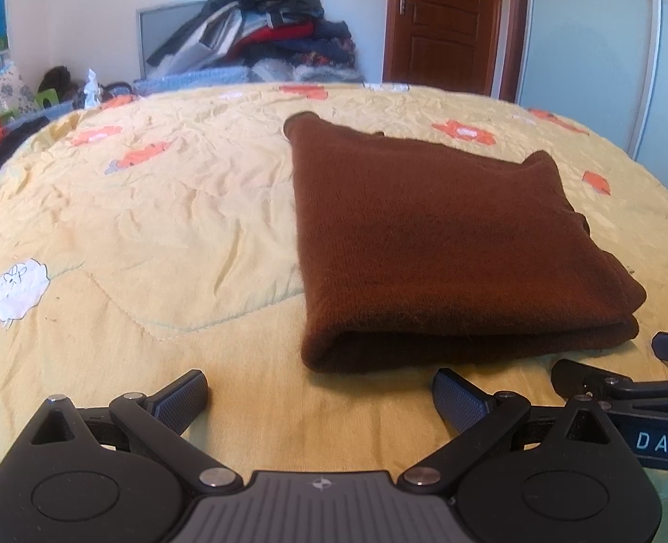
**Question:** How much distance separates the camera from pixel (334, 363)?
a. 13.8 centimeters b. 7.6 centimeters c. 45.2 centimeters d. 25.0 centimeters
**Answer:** a

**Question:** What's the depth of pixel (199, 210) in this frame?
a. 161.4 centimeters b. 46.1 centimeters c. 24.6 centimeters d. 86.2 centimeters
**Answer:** c

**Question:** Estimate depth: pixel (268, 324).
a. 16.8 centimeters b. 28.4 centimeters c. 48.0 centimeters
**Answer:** a

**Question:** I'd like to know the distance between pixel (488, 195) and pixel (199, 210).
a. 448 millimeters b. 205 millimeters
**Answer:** b

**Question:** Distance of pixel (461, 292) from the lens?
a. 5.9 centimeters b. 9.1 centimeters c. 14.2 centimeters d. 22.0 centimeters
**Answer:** c

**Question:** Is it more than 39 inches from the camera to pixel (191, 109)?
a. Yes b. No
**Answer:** b

